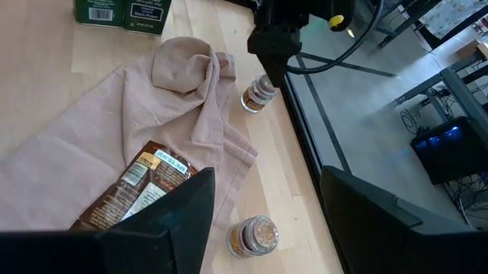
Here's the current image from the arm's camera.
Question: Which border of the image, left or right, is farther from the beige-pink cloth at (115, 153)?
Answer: right

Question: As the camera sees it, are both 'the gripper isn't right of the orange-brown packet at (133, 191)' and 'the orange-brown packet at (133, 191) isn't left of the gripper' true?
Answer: no

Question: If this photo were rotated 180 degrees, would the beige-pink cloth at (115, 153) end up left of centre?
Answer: no

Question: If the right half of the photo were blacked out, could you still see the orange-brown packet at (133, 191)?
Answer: yes

